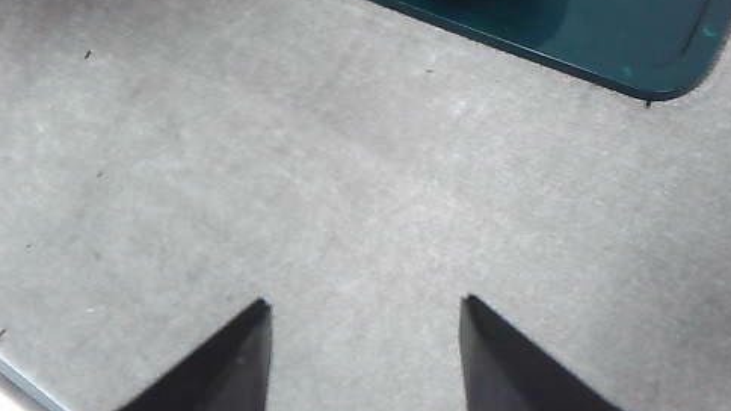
**Question:** Figure out whether the dark tray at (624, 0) lies left or right of the hand. Reply in plain English.
**Answer:** For the dark tray, it's right.

**Question:** Forward distance along the tool axis, fingertips to the dark tray? Reply in plain English.
**Answer:** I'd say 23 cm.

**Question:** Quick one: in the hand's frame, is the dark tray up or down from the tool line, and how far? Reply in plain English.
**Answer:** A correction of 2 cm up.

